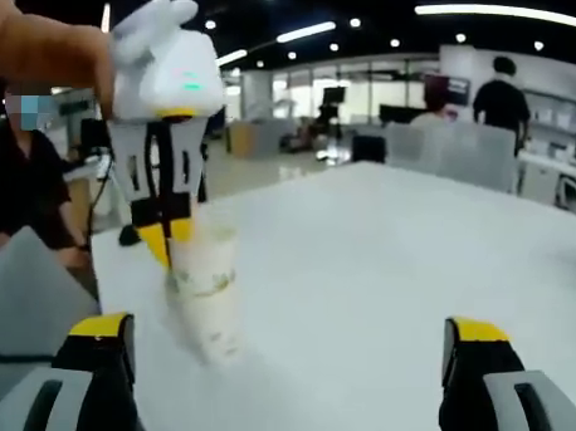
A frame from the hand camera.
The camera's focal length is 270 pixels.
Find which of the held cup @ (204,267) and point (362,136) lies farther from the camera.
Point (362,136)

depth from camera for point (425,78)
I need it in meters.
2.456m

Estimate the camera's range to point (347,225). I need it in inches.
23.7in

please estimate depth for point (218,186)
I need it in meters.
3.922m

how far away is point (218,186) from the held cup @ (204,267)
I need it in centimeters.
387.3cm

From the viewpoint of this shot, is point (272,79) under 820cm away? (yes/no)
Yes

